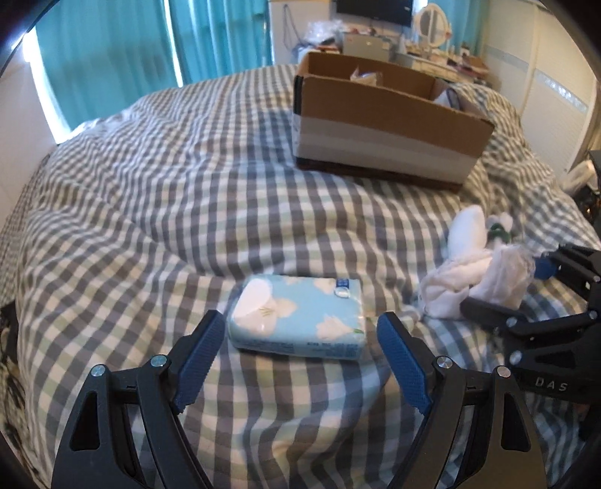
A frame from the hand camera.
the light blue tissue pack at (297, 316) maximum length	7.5 centimeters.
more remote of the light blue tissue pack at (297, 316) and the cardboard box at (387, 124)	The cardboard box.
